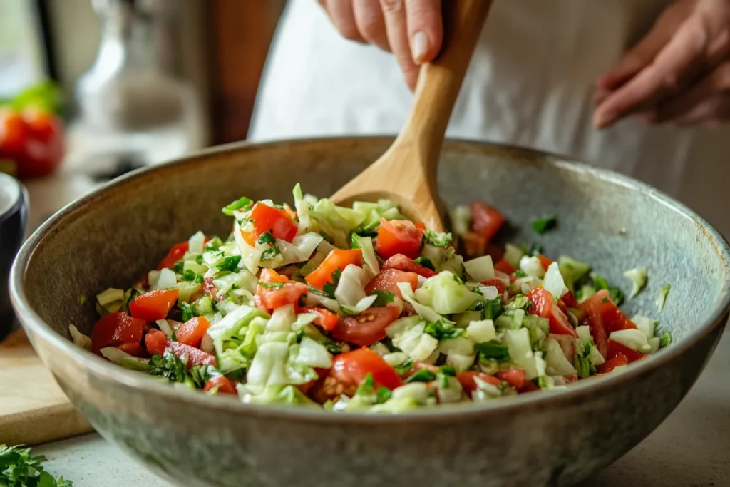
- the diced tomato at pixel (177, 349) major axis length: 35 mm.
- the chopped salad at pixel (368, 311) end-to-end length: 275 mm.
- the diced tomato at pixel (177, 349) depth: 556 mm.
